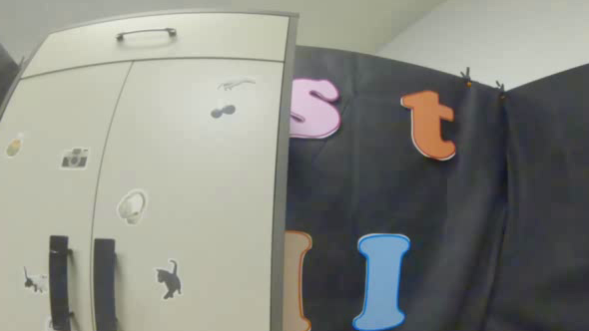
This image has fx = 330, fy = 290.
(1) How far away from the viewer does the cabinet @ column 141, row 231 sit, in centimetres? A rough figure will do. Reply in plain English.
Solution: The cabinet @ column 141, row 231 sits 40 cm from the camera.
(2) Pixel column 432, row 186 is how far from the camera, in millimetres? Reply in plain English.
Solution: The camera sees pixel column 432, row 186 at a depth of 908 mm.
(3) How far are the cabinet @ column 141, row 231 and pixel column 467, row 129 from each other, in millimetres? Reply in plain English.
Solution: The straight-line distance between the cabinet @ column 141, row 231 and pixel column 467, row 129 is 1005 mm.
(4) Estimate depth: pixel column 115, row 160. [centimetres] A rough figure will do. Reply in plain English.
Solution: Looking through the camera, pixel column 115, row 160 is about 43 cm away.
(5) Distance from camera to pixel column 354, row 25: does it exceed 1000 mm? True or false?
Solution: True.
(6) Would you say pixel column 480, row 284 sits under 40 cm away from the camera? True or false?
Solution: False.
